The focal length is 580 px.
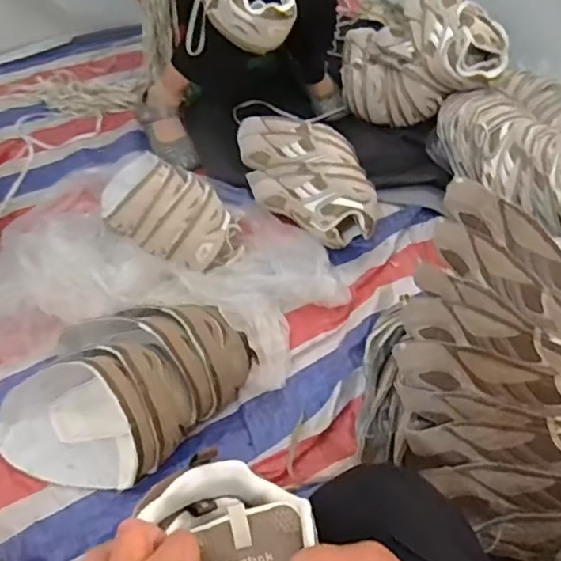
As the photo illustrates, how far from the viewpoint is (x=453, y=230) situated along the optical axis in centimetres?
66.7

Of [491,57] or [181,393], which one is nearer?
[181,393]

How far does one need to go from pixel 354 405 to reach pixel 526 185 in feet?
1.57

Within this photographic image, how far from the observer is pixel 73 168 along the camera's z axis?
118.2 cm

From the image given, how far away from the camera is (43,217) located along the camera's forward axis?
1055 millimetres

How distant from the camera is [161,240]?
0.96 meters

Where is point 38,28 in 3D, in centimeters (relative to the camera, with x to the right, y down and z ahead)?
(-58.3, -60.8, 139.2)

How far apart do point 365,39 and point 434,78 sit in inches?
10.25

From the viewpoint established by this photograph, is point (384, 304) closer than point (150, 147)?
Yes

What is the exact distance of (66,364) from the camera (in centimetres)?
75.3

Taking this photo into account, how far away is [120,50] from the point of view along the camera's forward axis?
146.8cm

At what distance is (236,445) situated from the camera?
83.5 cm

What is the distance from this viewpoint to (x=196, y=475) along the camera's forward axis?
0.41 metres

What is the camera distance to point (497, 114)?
41.28 inches

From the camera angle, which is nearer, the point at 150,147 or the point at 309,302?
the point at 309,302

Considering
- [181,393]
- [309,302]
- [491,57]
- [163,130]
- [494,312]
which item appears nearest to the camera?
[494,312]

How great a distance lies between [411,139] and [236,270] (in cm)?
55.1

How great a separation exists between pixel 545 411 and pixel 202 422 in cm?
46.8

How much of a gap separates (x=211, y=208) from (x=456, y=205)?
0.44 m

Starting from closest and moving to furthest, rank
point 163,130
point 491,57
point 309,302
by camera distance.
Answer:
point 309,302
point 491,57
point 163,130

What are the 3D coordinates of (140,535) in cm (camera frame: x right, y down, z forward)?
(-7.7, 14.1, 32.5)

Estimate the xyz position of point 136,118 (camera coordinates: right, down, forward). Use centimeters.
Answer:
(-31.8, -35.9, 127.7)

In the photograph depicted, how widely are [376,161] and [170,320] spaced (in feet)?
2.40
